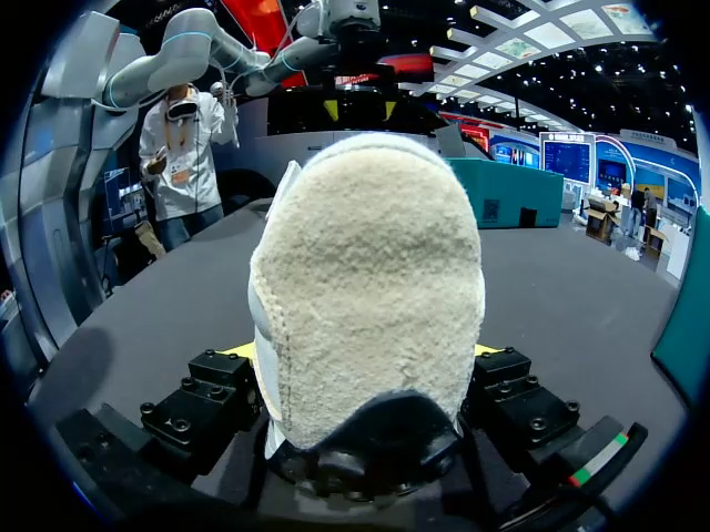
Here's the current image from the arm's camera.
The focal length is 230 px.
From this vantage point, how far off is the surface at (x=301, y=131)? (Unit: feet)
7.6ft
From this vantage point, how far off is the shoe at (x=366, y=300)? (Unit: feet)
0.2ft
So which is further, the surface at (x=223, y=384) or the surface at (x=516, y=142)?
The surface at (x=516, y=142)
What's the camera depth reading for the surface at (x=544, y=256)? (Unit: feet)
0.9ft
